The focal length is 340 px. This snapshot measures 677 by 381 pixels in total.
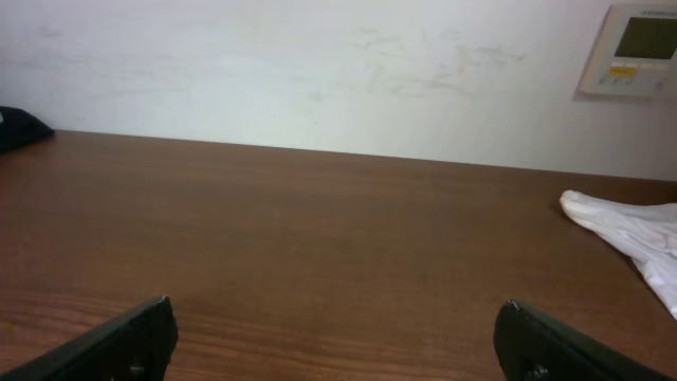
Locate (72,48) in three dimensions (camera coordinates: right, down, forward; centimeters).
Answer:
(-45.1, -24.2, 58.3)

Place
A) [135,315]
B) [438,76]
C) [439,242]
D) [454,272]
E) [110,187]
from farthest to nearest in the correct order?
[438,76] > [110,187] > [439,242] > [454,272] > [135,315]

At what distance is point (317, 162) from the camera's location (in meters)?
0.589

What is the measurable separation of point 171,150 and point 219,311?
0.389m

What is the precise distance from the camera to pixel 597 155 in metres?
0.599

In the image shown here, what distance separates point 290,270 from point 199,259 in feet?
0.321

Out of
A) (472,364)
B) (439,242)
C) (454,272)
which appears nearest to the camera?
(472,364)

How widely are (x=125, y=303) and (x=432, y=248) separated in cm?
31.8

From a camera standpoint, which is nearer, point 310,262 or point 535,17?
point 310,262

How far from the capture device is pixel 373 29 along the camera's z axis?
535 millimetres

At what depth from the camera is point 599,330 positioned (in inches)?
12.17

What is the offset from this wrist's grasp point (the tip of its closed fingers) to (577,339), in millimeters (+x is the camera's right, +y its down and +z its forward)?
(49, -5, -27)

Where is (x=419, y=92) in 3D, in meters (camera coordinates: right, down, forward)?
(0.141, -0.162, 0.574)

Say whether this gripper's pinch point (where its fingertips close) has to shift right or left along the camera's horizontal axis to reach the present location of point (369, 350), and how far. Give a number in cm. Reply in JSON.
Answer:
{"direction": "right", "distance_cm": 2.8}

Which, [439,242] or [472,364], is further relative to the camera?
[439,242]

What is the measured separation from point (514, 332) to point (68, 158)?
67.4 centimetres

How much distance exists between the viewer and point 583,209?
471 mm

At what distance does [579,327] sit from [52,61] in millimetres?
851

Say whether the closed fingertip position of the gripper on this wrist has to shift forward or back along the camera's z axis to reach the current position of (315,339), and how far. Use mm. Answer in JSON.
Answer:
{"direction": "forward", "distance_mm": 191}

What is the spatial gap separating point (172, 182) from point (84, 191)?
11.3 cm

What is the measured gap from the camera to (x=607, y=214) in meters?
0.465

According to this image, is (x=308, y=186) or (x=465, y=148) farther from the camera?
(x=465, y=148)

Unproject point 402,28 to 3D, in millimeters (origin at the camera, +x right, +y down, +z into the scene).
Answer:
(104, -250, 531)

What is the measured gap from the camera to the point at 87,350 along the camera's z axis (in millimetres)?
62

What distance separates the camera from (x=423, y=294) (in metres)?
0.336

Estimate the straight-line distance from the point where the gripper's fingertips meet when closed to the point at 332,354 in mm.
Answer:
204

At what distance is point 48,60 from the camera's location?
597mm
